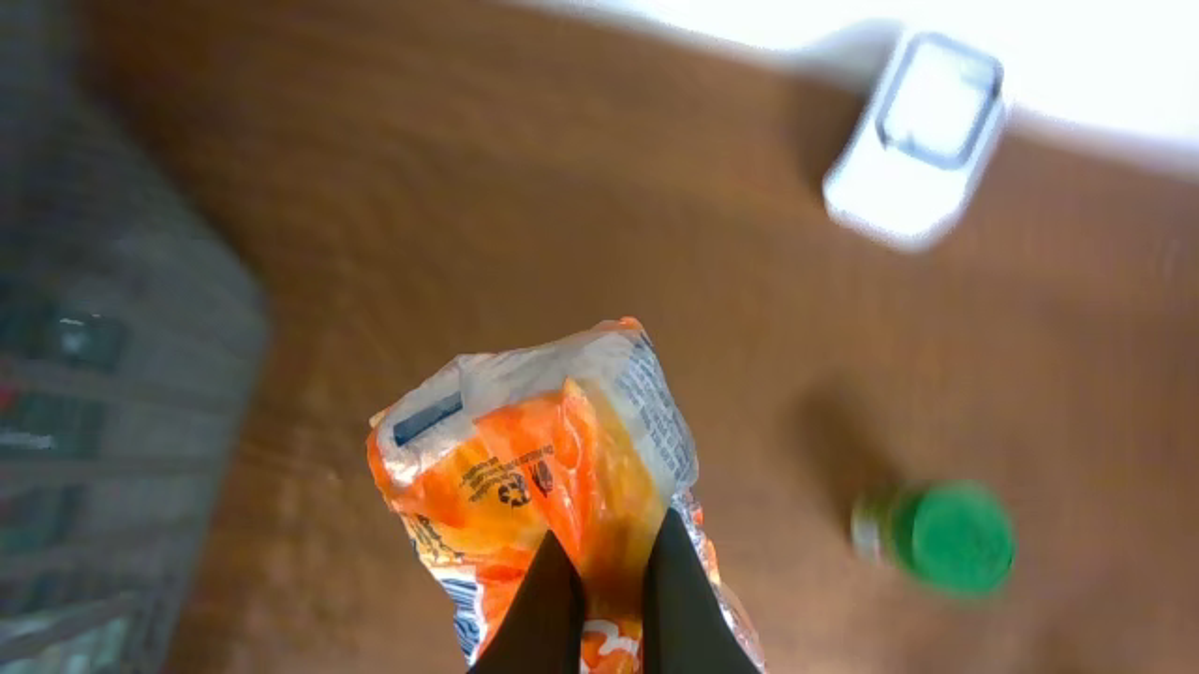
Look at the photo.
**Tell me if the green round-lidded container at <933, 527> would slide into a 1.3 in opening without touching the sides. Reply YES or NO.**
NO

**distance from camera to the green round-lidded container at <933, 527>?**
That's 37.0 cm.

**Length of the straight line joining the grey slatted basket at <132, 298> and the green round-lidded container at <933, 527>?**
Just about 54.2 cm.

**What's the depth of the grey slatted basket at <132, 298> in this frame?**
It's about 40.8 cm away.

